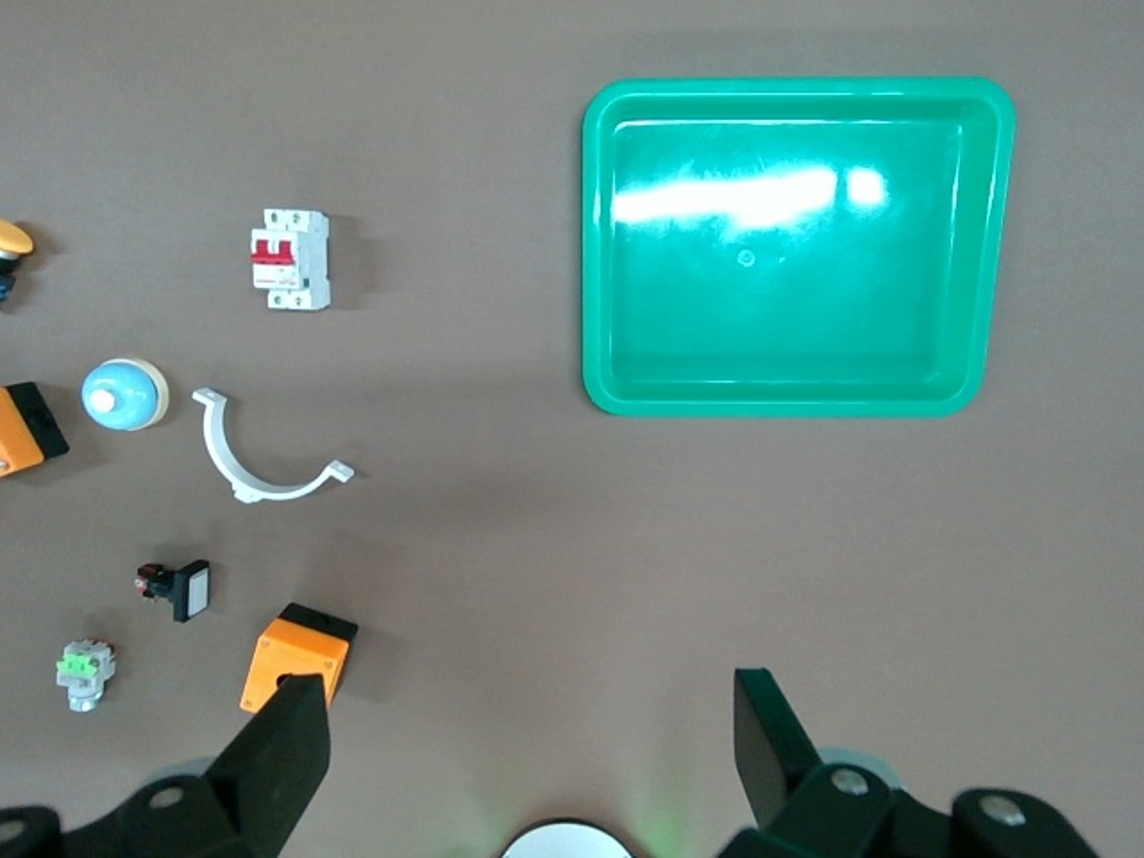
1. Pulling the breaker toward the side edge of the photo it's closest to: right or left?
left
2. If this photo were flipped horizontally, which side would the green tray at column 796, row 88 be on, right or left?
left
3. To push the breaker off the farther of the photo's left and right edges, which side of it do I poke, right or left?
left
